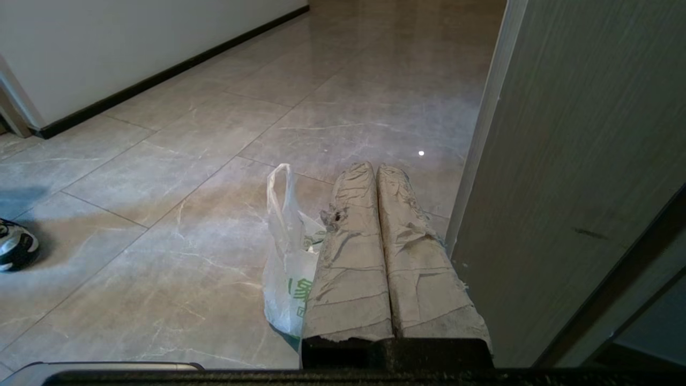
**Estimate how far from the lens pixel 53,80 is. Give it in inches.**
About 54.0 in from the camera.

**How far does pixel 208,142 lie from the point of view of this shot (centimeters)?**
Roughly 137.9 cm from the viewpoint.

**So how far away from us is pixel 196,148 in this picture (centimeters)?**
It's about 134.6 cm away.

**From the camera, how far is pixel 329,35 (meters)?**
Maybe 2.381 m.

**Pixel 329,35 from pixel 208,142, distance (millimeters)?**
roughly 1412 mm

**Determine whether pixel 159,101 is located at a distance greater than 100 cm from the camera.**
Yes

